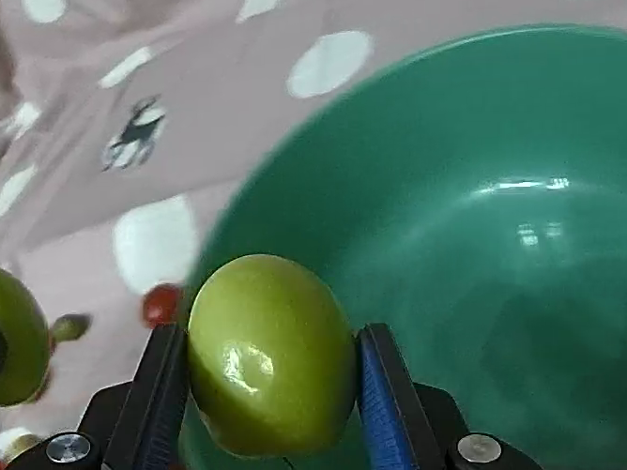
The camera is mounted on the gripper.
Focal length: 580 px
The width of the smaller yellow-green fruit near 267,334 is 32 mm.
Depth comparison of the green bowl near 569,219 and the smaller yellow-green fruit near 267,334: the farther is the green bowl.
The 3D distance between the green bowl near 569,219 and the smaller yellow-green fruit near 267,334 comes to 174 mm.
